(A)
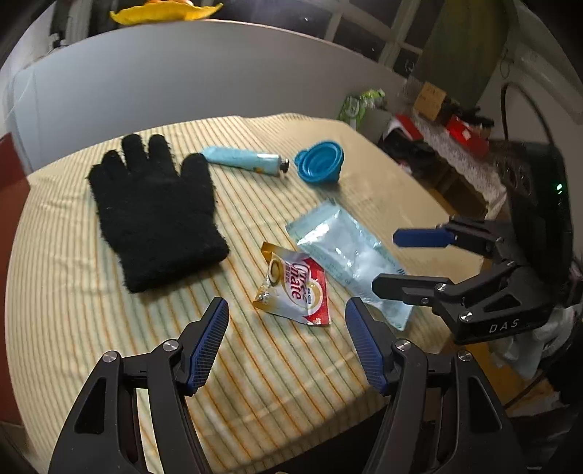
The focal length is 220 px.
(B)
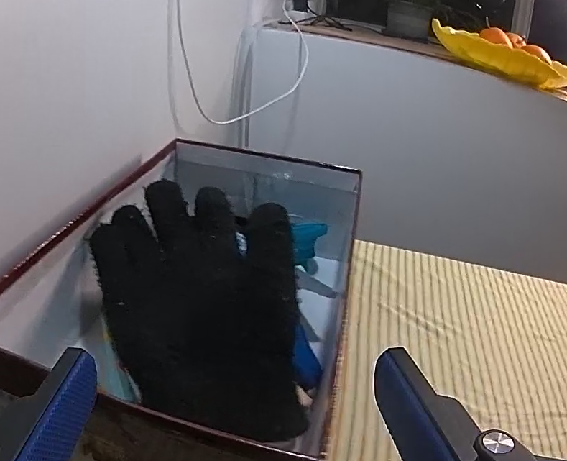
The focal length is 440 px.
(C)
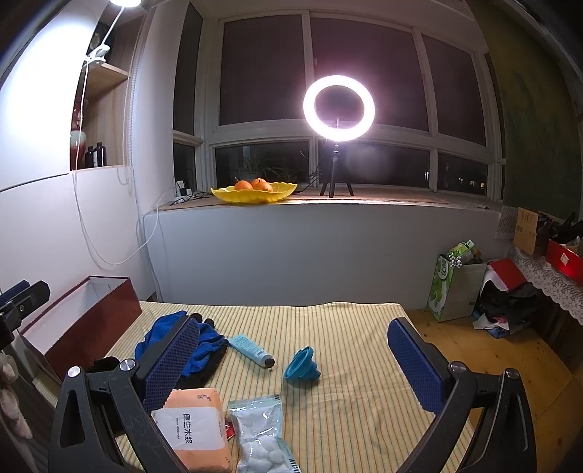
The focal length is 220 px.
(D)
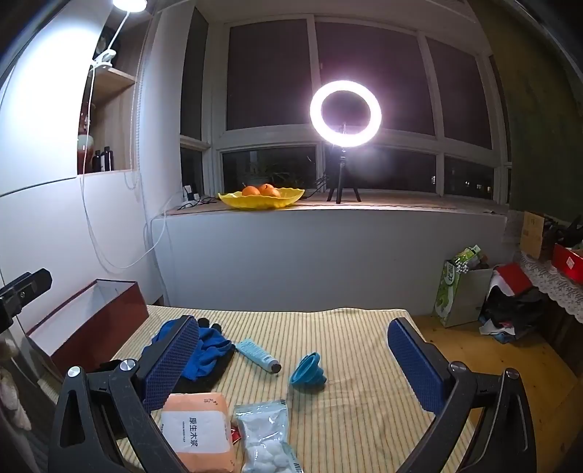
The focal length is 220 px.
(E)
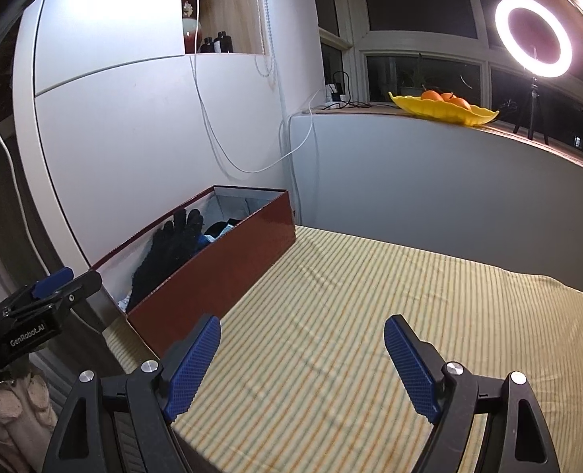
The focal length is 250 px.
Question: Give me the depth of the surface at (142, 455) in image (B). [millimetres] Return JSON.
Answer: {"value_mm": 164}

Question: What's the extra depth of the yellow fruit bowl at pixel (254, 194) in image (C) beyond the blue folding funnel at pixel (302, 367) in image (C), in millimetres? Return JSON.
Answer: {"value_mm": 383}

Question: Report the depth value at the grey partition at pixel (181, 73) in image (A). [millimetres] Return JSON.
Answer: {"value_mm": 398}

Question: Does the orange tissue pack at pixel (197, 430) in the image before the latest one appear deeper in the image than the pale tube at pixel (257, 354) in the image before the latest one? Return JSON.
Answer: {"value": false}

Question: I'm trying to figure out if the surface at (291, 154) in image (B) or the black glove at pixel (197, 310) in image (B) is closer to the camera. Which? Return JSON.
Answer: {"value": "black glove at pixel (197, 310) in image (B)"}

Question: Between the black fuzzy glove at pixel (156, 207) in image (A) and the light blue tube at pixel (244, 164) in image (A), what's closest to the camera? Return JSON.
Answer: {"value": "black fuzzy glove"}

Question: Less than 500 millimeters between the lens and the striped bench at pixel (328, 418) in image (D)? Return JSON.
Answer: {"value": true}

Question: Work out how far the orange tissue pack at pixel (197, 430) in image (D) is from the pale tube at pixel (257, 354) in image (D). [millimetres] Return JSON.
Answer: {"value_mm": 184}

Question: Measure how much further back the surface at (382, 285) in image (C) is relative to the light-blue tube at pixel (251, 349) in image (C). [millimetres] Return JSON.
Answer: {"value_mm": 430}

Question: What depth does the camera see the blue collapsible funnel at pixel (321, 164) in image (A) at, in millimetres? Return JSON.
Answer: {"value_mm": 267}

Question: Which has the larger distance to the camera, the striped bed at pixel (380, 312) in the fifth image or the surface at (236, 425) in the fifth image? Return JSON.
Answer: {"value": "striped bed at pixel (380, 312) in the fifth image"}

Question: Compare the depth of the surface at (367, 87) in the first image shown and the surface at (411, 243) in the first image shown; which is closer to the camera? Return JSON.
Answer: {"value": "surface at (411, 243) in the first image shown"}

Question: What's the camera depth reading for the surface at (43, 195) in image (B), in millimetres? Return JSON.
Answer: {"value_mm": 268}

